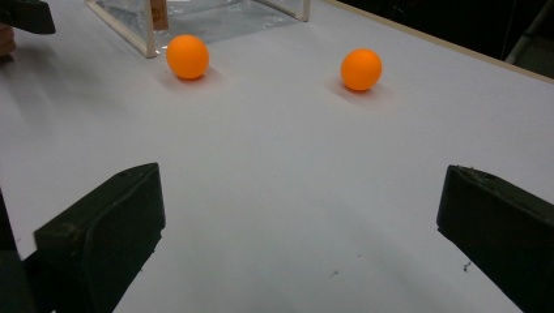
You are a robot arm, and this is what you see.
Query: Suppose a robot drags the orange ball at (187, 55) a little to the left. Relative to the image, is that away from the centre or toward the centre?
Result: Away from the centre
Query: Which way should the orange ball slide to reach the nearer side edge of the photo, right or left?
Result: Left
